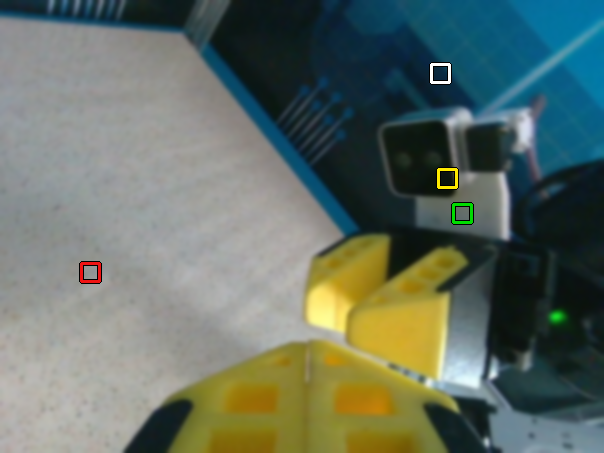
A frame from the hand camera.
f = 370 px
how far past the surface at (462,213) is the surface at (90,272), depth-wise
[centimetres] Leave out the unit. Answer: 17
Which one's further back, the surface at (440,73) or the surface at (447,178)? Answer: surface at (440,73)
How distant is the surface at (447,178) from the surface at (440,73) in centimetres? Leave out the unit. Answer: 47
